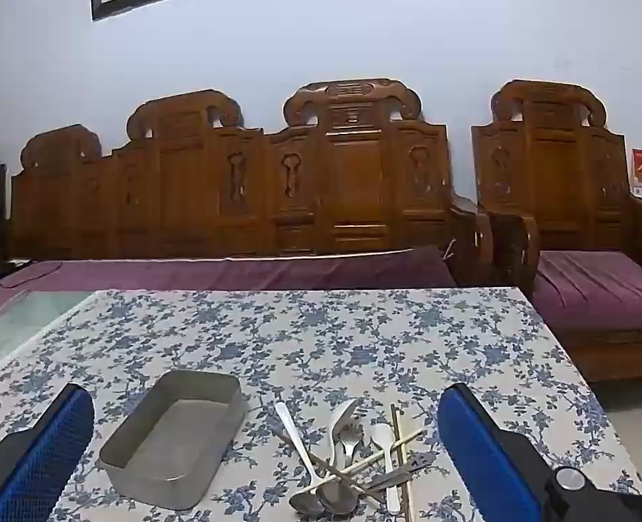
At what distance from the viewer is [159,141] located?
65.49 inches

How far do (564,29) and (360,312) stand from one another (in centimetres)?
149.5

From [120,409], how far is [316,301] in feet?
1.579

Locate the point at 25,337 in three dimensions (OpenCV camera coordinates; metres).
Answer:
(-0.669, 0.175, 0.784)

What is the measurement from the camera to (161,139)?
166.2 centimetres

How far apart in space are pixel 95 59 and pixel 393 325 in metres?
1.794

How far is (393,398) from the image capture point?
587 mm

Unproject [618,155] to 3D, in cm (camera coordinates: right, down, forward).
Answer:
(124.5, -43.3, 139.4)

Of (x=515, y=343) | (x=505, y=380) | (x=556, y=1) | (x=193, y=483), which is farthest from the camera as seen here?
(x=556, y=1)

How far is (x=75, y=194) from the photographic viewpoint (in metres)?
1.745

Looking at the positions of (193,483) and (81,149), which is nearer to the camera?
(193,483)

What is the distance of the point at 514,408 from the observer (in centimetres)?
53.2

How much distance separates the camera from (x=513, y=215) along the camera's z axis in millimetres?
1051

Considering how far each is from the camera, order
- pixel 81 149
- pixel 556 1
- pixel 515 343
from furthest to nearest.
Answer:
pixel 81 149
pixel 556 1
pixel 515 343

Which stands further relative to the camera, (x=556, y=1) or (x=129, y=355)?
(x=556, y=1)

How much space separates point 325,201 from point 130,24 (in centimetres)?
120.3

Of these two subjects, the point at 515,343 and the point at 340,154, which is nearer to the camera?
the point at 515,343

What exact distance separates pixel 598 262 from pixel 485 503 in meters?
1.535

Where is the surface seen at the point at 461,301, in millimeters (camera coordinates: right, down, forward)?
(306, 86, 878)

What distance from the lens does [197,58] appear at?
5.179ft

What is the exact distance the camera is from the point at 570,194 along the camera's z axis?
1453mm

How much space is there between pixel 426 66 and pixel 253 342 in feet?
4.177

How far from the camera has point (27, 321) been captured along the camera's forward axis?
0.860 m
